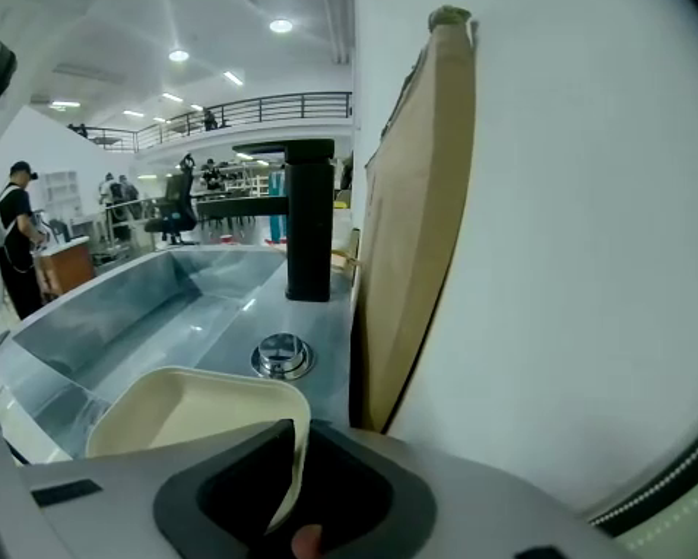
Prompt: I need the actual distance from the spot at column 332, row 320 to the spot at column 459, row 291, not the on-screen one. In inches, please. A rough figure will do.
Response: Looks like 6in.

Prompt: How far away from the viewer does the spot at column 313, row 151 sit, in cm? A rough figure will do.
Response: Close to 19cm.

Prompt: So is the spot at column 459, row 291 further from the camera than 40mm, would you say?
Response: yes

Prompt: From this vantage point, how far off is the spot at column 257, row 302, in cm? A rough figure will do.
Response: About 24cm.

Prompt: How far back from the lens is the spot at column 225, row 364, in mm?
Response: I'd estimate 144mm.

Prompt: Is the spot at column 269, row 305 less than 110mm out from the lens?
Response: no

